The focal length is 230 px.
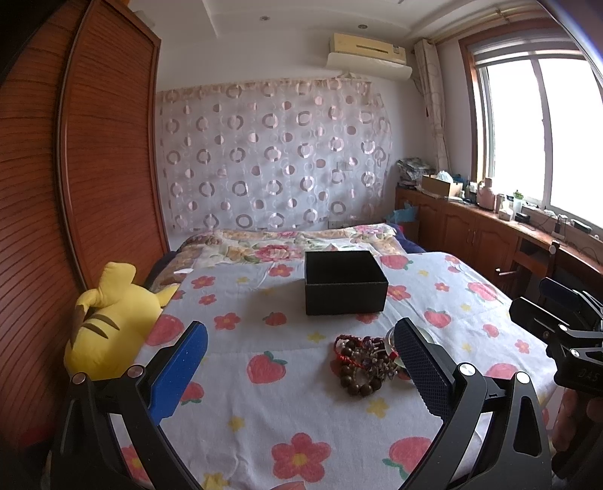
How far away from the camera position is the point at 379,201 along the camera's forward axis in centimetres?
230.3

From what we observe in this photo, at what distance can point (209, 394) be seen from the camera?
22.0 centimetres

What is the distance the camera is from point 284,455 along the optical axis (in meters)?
0.157

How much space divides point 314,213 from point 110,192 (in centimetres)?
184.5

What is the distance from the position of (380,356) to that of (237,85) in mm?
2340

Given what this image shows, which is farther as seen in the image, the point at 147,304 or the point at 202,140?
the point at 202,140

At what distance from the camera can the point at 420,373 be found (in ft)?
0.254

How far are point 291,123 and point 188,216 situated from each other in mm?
1349

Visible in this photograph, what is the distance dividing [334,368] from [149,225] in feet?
3.990

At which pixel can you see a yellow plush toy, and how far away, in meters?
[109,317], 0.454 meters

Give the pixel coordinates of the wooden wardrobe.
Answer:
(75, 170)

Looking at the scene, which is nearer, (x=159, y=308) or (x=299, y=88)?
(x=159, y=308)

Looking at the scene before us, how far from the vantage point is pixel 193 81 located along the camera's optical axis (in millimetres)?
1580

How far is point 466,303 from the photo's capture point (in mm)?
350

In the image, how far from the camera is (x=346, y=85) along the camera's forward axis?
1.794 m

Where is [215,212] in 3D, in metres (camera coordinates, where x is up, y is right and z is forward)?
(0.431, -0.834, 2.130)

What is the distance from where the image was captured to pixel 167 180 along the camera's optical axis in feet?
6.305

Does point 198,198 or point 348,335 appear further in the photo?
point 198,198

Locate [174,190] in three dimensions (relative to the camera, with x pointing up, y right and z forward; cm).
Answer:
(64.2, -124.9, 197.4)
